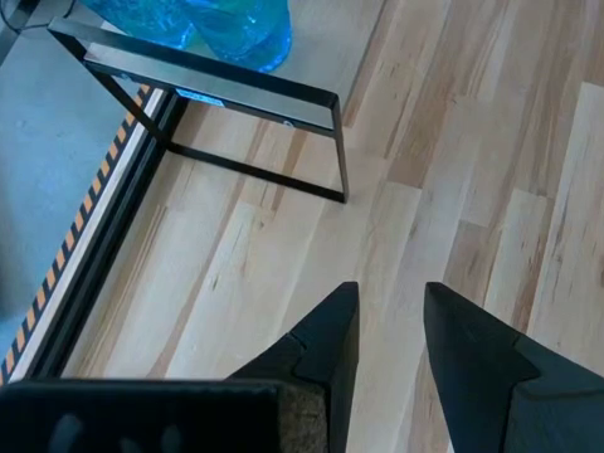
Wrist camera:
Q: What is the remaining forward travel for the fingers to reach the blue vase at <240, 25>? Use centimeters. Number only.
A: 16.9
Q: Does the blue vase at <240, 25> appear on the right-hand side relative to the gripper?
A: no
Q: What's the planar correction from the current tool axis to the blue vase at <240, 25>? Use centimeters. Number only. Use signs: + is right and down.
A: -8.1, -8.7
